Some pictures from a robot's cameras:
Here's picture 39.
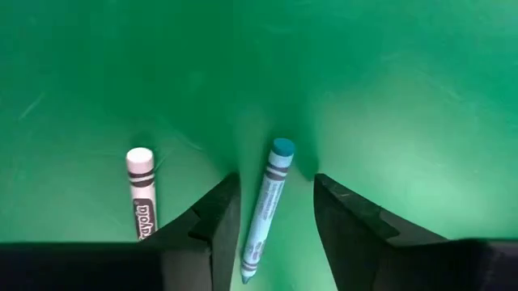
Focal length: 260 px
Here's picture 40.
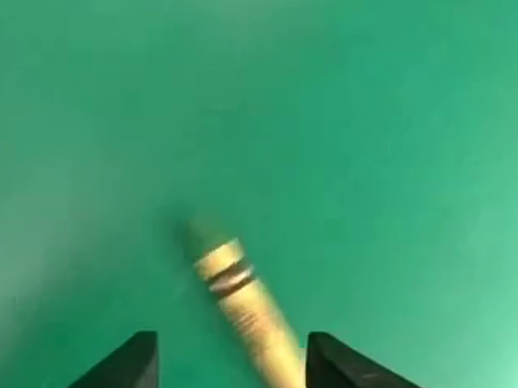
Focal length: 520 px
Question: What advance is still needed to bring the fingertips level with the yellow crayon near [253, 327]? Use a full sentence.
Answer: Projected onto the approach axis, the distance from the fingertips to the yellow crayon near [253, 327] comes to 3.2cm.

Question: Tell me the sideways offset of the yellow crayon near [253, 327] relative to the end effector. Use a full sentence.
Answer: Relative to the jaws, the side-to-side position of the yellow crayon near [253, 327] is 0.6cm right.

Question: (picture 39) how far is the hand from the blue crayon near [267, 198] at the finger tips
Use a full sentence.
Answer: The blue crayon near [267, 198] sits 0.9cm from the gripper's fingertips.

